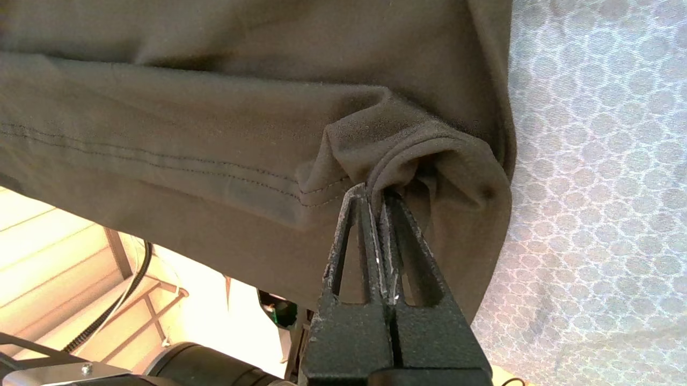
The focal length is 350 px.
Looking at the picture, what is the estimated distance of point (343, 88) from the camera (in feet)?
0.445

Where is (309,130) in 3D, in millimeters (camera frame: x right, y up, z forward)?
(-15, 27, 144)

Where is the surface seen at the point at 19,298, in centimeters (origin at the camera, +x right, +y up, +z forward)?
(-116.9, -37.4, 123.2)

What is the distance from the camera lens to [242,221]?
7.79 inches

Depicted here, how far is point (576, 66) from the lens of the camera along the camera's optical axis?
10.8 cm

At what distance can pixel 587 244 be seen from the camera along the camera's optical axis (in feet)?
0.422

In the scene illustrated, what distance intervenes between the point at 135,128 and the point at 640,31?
21.9 centimetres

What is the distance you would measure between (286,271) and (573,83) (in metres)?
0.166

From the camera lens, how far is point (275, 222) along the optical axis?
185 mm

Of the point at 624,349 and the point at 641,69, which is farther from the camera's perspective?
the point at 624,349

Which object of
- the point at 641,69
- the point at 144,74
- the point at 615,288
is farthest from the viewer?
the point at 144,74

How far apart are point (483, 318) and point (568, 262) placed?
0.191ft

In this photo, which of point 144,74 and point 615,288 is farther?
point 144,74

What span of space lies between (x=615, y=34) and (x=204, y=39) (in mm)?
152

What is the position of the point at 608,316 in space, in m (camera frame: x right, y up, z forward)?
(0.105, -0.049, 0.137)

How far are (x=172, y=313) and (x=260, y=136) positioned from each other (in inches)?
68.05

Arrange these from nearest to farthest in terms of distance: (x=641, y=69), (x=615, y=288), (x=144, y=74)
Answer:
(x=641, y=69) < (x=615, y=288) < (x=144, y=74)

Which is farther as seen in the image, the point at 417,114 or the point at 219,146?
the point at 219,146

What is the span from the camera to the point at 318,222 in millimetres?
160

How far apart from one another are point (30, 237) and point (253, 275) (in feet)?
4.827

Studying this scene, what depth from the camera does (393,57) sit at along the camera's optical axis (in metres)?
0.126

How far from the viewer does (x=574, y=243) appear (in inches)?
5.14

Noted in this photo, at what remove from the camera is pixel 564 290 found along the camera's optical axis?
142 mm
